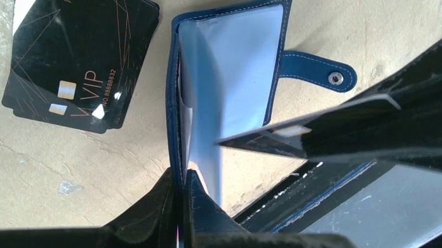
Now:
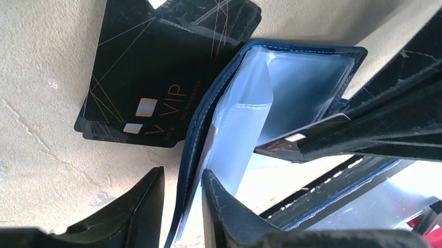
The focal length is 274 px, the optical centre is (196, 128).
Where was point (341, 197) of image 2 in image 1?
[346, 182]
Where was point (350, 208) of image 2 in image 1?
[368, 195]
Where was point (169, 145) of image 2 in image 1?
[99, 130]
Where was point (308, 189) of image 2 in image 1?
[300, 175]
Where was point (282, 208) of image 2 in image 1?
[276, 196]
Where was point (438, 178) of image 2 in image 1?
out of view
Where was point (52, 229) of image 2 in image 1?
[33, 216]
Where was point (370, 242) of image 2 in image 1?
on the gripper
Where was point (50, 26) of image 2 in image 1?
out of view
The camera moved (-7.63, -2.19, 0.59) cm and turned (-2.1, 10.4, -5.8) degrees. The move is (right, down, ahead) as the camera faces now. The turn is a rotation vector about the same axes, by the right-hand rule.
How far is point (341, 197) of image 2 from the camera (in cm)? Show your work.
Match in image 1: (346, 182)
Lens distortion: small
Without the rotation = (346, 182) rotated by (2.1, -10.4, 5.8) degrees = (281, 179)
Disparity in x = 281 − 341 = -60 px
Pixels from centre = 281 − 196 = 85 px
Depth = (focal length × move right − pixels from centre × move ahead) / disparity = (274 × (-7.63) − 85 × 0.59) / (-60) = (-2090.62 − 50.15) / (-60) = -2140.77 / (-60) = 35.7 cm
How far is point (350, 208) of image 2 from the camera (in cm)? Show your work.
Match in image 1: (368, 195)
Lens distortion: small
Without the rotation = (368, 195) rotated by (2.1, -10.4, 5.8) degrees = (298, 192)
Disparity in x = 298 − 350 = -52 px
Pixels from centre = 298 − 196 = 102 px
Depth = (focal length × move right − pixels from centre × move ahead) / disparity = (274 × (-7.63) − 102 × 0.59) / (-52) = (-2090.62 − 60.18) / (-52) = -2150.8 / (-52) = 41.4 cm
